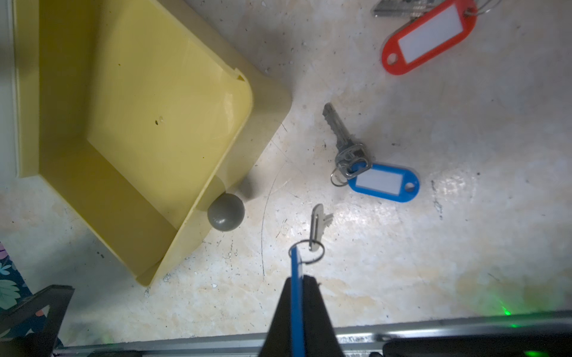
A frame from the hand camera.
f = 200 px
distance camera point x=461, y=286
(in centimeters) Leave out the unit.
14.6
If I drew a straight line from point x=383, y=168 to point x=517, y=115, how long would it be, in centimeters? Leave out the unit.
7.5
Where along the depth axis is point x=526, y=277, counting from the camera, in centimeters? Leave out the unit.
13.1
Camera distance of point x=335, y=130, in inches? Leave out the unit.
5.7
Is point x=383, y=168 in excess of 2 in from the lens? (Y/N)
Y
